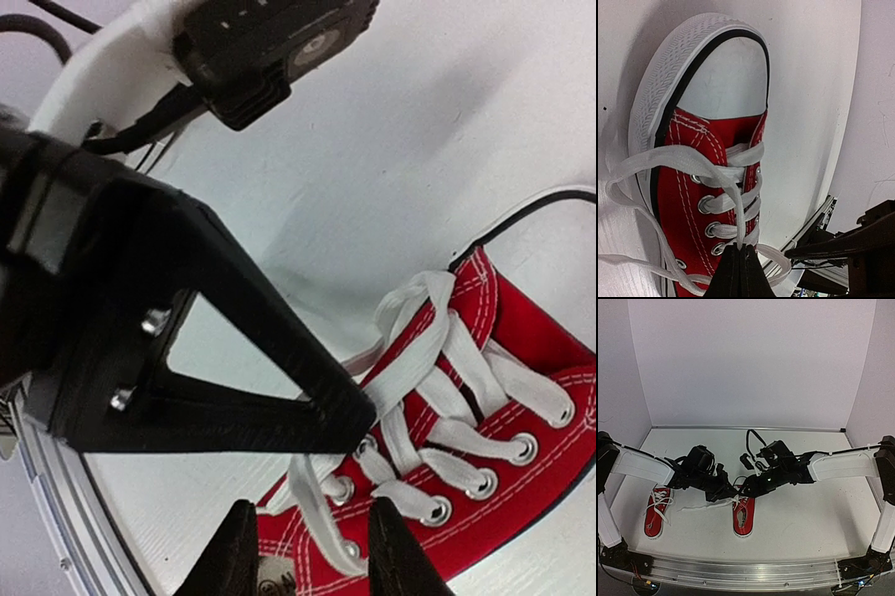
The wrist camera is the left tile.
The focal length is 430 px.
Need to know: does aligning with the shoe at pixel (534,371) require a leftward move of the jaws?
No
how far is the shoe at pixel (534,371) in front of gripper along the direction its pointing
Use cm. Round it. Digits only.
3
